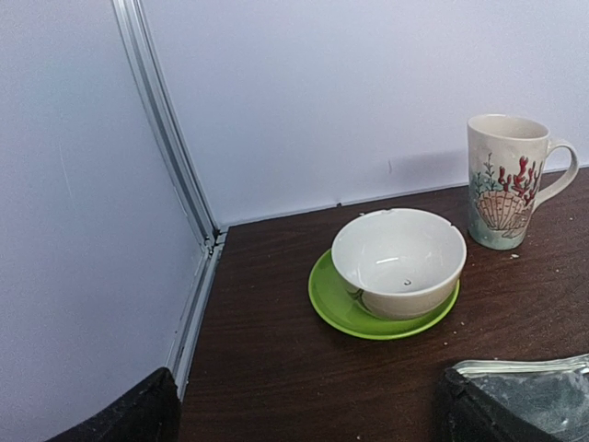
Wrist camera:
1. After mirroring the image top-to-bottom, on which side of the gripper, left or right, would the shell-patterned mug sit?
Right.
2. For the shell-patterned mug to stay on its side of the gripper but get farther away, must it move right or left in the camera's view?
Right.
